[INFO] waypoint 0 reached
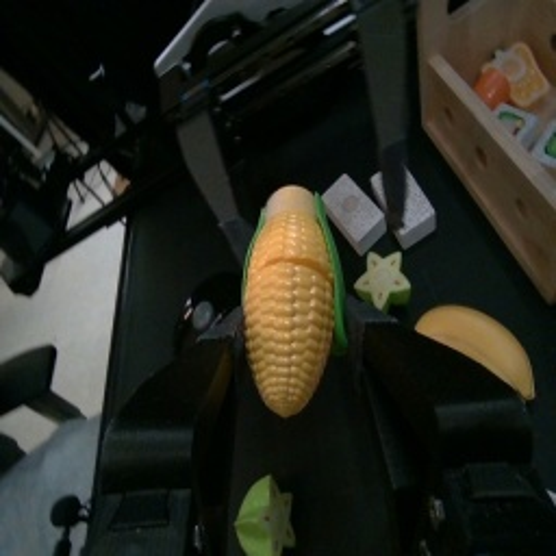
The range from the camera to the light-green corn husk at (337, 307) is 13.2cm.
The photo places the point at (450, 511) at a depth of 7.0cm.
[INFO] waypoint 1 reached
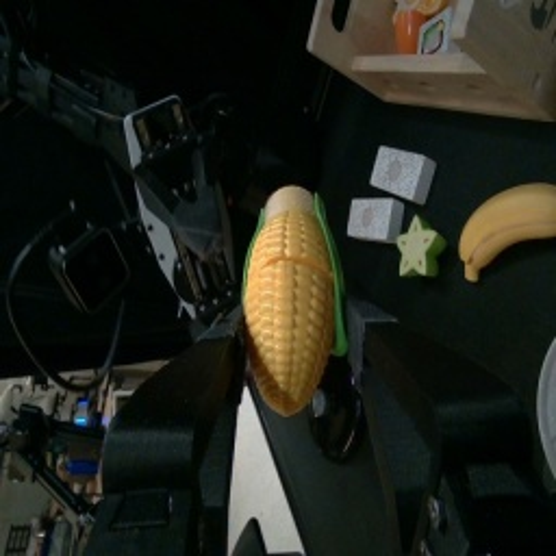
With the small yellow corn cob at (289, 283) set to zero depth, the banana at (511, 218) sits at 13.8cm.
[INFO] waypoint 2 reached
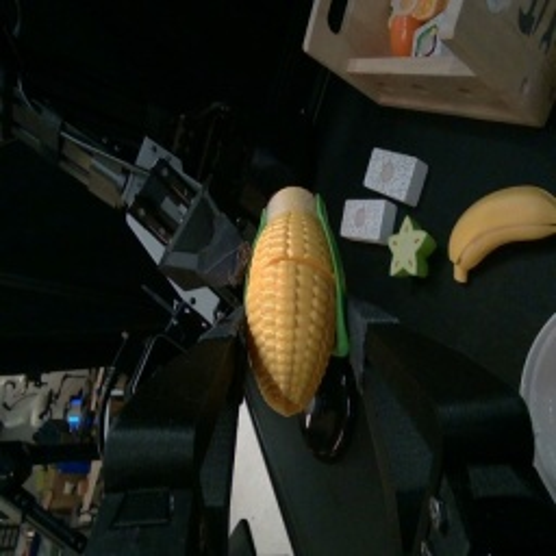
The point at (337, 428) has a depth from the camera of 42.3cm.
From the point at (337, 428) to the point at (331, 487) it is 6.4cm.
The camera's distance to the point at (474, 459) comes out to 7.1cm.
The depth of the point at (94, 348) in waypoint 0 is 168.1cm.
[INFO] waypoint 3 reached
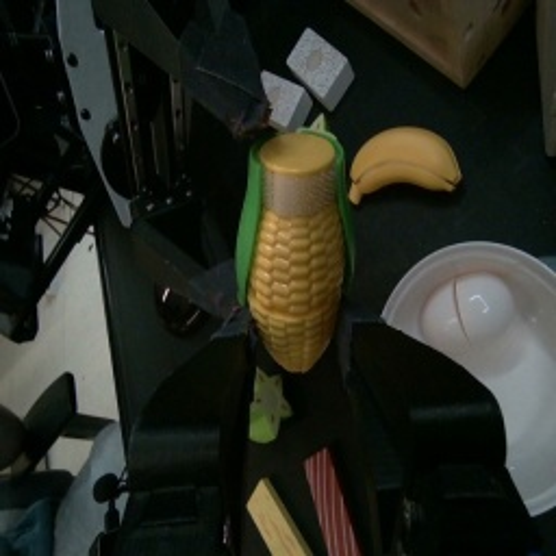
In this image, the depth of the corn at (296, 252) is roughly 10.5cm.
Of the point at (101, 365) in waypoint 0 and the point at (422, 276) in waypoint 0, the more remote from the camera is the point at (101, 365) in waypoint 0.
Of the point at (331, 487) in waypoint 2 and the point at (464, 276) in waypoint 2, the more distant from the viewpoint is the point at (331, 487) in waypoint 2.
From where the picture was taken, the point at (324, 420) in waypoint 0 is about 31.6cm away.
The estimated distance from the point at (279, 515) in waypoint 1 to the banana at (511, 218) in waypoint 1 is 177.0cm.
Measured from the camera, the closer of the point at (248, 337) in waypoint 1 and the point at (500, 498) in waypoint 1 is the point at (500, 498) in waypoint 1.
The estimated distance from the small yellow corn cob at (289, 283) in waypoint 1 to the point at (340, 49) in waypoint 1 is 32.3cm.
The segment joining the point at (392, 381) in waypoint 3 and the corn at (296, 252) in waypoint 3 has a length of 3.9cm.
